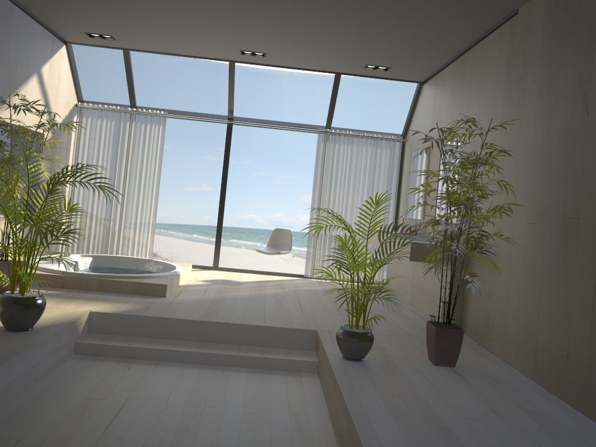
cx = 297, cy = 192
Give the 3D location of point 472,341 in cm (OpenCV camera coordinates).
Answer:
(148, 126, 437)

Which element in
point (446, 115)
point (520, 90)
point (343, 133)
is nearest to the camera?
point (520, 90)

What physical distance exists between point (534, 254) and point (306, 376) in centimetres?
186

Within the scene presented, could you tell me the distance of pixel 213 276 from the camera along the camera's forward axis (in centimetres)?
658

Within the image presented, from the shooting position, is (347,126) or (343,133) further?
(347,126)

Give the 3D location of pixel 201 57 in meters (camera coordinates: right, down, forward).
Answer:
(-1.23, -1.71, 6.53)

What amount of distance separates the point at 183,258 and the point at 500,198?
556 inches

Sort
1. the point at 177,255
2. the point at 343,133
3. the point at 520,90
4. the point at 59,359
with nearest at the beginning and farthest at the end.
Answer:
the point at 59,359
the point at 520,90
the point at 343,133
the point at 177,255

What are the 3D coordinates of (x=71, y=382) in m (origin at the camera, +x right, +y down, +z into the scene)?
(-1.45, 1.21, 3.29)

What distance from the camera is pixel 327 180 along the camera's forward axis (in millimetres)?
7150

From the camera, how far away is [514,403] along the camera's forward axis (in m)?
2.93

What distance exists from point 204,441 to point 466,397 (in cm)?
148

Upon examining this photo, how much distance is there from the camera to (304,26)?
505 centimetres

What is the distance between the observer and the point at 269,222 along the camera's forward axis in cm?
1746

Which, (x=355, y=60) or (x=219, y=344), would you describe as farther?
(x=355, y=60)

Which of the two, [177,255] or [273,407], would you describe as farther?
[177,255]

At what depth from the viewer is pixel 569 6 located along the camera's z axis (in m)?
3.42

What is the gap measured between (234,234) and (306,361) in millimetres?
13600

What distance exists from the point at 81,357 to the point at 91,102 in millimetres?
4297

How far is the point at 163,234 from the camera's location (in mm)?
16807

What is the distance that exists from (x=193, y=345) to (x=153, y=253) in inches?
522

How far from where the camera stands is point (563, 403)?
3.02m

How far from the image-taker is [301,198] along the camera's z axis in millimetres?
17467
